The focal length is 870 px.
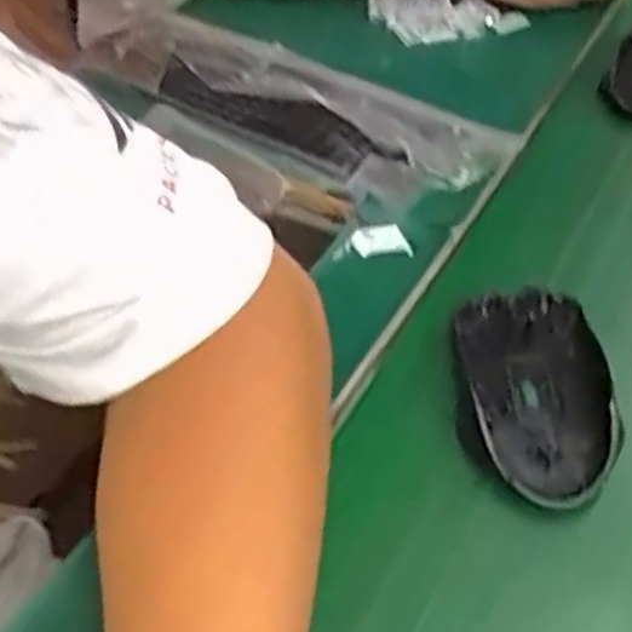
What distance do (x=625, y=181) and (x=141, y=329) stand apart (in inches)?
17.84

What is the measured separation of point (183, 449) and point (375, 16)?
0.421 meters

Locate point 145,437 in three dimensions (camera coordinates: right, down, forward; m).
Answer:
(-0.060, 0.043, 0.312)

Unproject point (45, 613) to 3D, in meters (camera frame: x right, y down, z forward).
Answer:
(-0.166, 0.183, 0.546)

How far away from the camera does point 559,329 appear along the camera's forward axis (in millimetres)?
393

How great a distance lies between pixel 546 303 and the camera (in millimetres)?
409

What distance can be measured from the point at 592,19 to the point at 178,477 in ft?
1.549

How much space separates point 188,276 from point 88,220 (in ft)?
0.125

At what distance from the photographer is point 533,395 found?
14.78 inches

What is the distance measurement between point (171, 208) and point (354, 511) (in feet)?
0.558

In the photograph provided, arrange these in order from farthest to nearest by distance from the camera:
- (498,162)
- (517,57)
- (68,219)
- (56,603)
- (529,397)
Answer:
1. (517,57)
2. (56,603)
3. (498,162)
4. (529,397)
5. (68,219)

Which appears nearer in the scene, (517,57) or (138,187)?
(138,187)

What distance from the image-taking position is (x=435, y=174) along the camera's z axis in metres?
0.471

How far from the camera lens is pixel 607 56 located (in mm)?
606

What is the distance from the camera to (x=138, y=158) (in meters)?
0.310

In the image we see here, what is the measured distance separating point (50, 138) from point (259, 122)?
0.800 ft

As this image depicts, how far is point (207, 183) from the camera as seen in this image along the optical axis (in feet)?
1.057

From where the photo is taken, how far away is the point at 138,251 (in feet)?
0.968

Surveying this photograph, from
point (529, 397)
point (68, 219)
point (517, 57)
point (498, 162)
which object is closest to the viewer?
point (68, 219)

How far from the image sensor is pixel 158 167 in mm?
311

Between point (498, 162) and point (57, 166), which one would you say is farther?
point (498, 162)

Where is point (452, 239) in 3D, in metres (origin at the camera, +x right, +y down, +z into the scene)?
(0.070, -0.040, 0.446)
